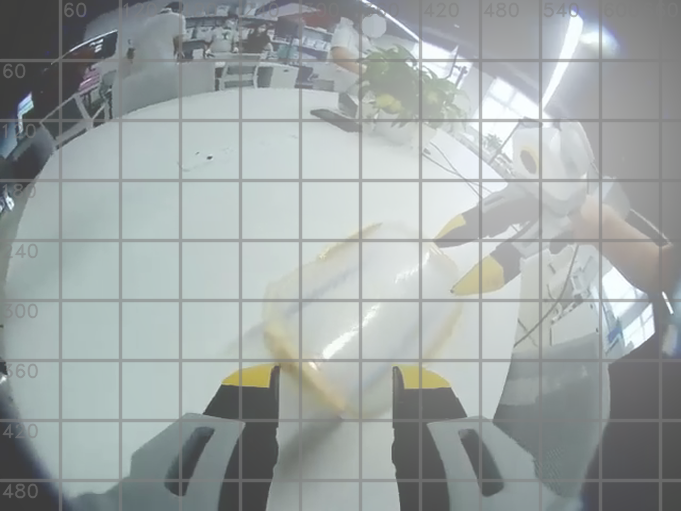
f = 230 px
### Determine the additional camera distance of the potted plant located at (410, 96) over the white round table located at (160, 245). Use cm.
31.0 cm

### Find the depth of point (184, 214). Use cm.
22.9 cm

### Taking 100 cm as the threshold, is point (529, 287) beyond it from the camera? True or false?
True

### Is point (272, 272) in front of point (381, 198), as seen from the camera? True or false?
True

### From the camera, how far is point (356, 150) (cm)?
49.2 cm

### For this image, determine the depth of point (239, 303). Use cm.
19.3 cm

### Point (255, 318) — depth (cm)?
18.9 cm

